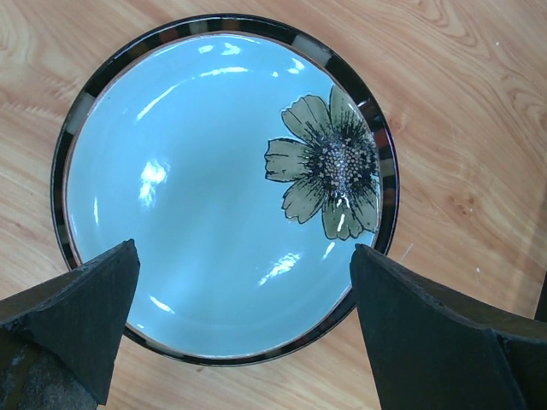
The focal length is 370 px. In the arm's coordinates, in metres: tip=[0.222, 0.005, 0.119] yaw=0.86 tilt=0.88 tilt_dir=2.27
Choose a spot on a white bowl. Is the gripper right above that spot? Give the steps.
White bowl: pixel (224, 158)
Spot straight below the gripper: (217, 230)
Error right in the image ≈ 0.004 m
Error up in the image ≈ 0.048 m
Image right, in the arm's axes = (cos(yaw), sin(yaw)) = (cos(0.86), sin(0.86)) = (0.652, 0.758)
Image up, in the arm's axes = (-sin(yaw), cos(yaw)) = (-0.758, 0.652)
Move = error right × image right + error up × image up = 0.004 × (0.652, 0.758) + 0.048 × (-0.758, 0.652) = (-0.034, 0.034) m
Goal = tip + move = (0.222, 0.005) + (-0.034, 0.034) = (0.188, 0.039) m
Length of the move = √((-0.034)² + 0.034²) = 0.048 m
Lined up (within 0.02 m)? 0.048 ≥ 0.02, so no
